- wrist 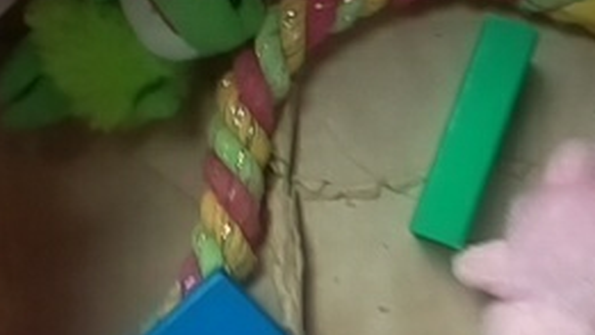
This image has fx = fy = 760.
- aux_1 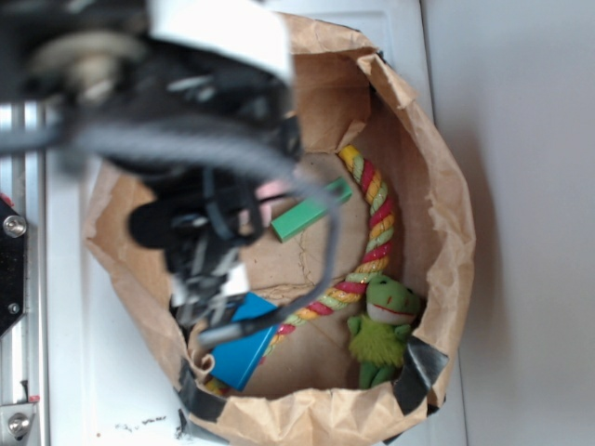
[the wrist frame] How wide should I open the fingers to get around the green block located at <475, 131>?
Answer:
Around 0.6 inches across.
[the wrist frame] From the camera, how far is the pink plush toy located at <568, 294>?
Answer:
I'd say 7.4 inches.
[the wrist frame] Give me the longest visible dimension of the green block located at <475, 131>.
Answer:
I'd say 2.4 inches.
